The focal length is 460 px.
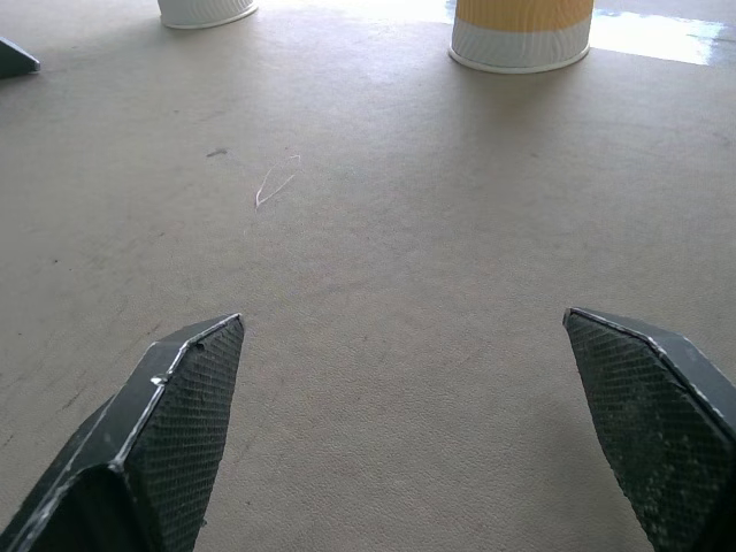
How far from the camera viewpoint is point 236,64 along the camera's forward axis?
0.282m

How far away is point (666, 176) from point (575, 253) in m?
0.055

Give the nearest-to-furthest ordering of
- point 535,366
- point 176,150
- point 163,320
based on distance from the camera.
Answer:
point 535,366 < point 163,320 < point 176,150

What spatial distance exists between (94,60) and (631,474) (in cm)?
38.6

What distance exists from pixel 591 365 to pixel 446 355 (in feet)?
0.126

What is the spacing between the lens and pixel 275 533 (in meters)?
0.097

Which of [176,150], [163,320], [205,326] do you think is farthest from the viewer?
[176,150]

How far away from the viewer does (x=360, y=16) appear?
1.028 feet

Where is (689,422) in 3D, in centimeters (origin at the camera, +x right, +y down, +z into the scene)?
(4.6, 2.1, 6.4)

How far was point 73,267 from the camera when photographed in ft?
0.549

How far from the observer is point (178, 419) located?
70 mm

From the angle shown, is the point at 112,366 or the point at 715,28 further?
the point at 715,28

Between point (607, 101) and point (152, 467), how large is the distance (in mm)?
221

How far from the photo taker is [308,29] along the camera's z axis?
12.11 inches

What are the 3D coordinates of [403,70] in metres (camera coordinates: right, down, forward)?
(0.021, -0.114, 0.246)

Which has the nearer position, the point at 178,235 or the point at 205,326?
the point at 205,326

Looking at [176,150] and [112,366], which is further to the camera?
[176,150]

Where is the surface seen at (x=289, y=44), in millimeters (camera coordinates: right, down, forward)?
(-49, -154, 294)

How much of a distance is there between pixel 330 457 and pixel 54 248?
0.145m

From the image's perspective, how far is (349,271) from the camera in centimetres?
14.8

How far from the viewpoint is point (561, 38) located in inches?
8.67

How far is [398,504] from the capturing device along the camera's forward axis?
0.098 meters

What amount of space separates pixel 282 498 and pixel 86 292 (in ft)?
0.348
